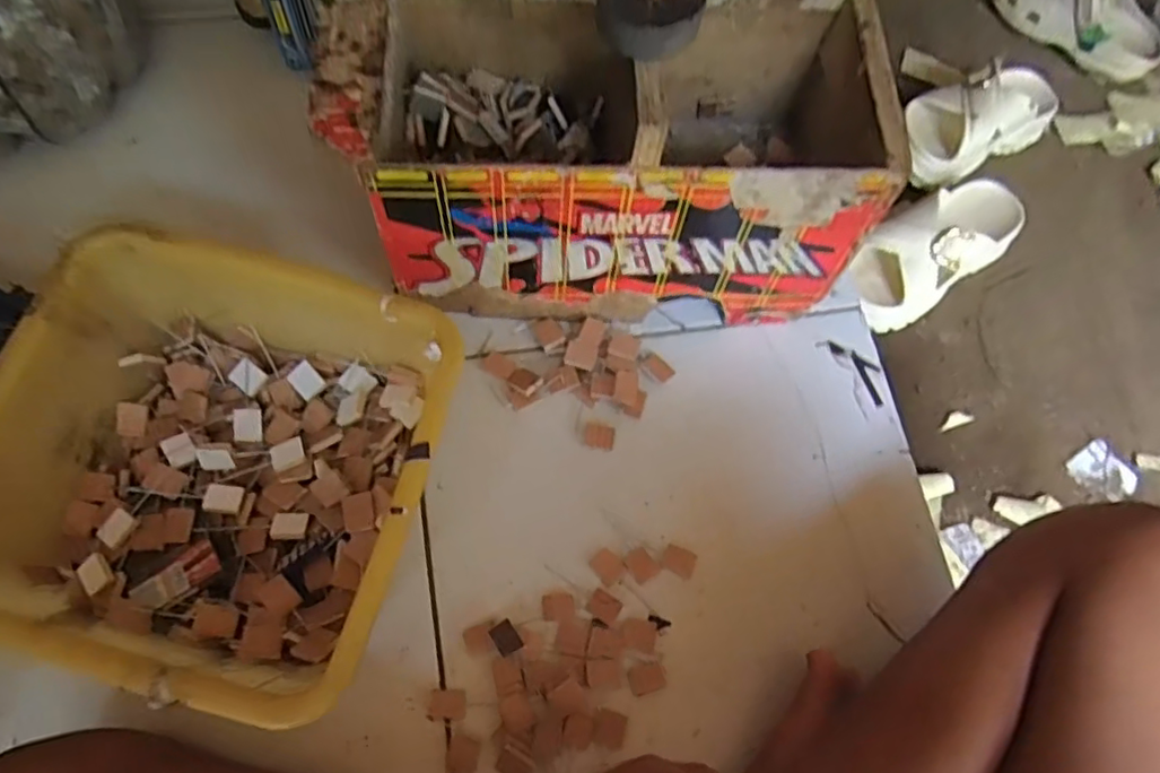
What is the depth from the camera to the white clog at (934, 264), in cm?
72.4
